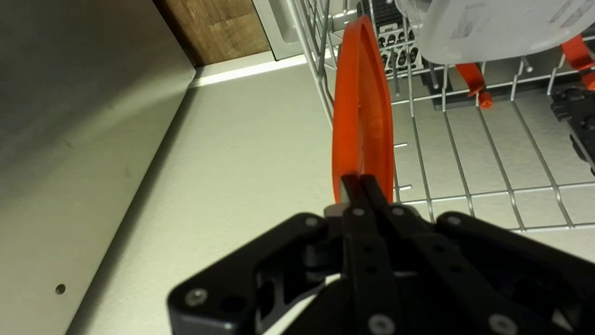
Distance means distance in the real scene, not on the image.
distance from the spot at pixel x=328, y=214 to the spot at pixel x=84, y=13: 72 centimetres
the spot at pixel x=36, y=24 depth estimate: 54 centimetres
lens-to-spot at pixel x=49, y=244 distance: 51 centimetres
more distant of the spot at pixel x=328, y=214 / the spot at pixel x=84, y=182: the spot at pixel x=84, y=182
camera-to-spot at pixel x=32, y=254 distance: 48 centimetres
